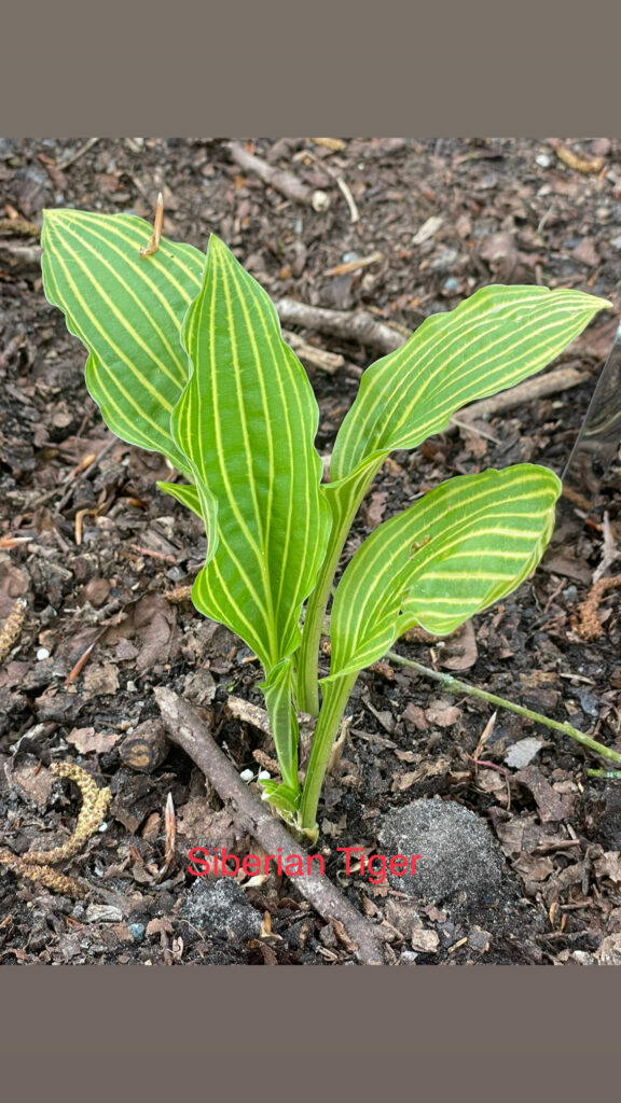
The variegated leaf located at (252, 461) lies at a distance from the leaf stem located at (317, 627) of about 6.1 cm.
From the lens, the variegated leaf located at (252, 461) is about 35.2 cm away.
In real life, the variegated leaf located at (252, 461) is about 14.7 cm long.
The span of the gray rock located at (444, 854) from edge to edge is 4.2 cm.
